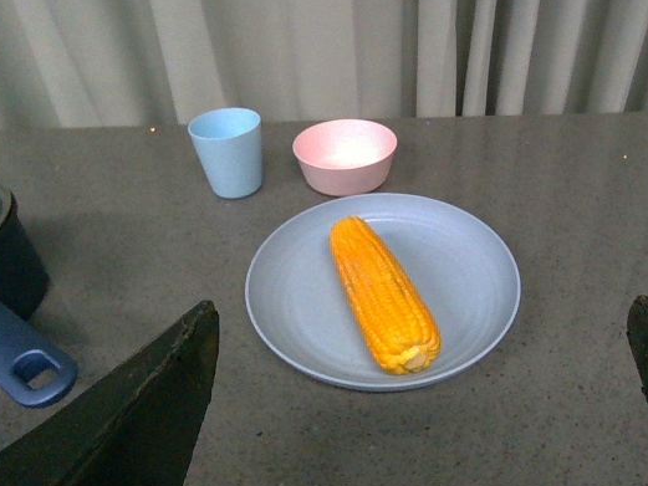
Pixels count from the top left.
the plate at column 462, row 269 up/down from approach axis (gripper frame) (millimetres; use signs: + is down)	206
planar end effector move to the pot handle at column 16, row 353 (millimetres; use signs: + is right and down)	[-207, 137]
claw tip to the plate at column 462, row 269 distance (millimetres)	353
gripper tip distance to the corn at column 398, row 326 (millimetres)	253
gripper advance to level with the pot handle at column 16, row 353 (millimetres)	114
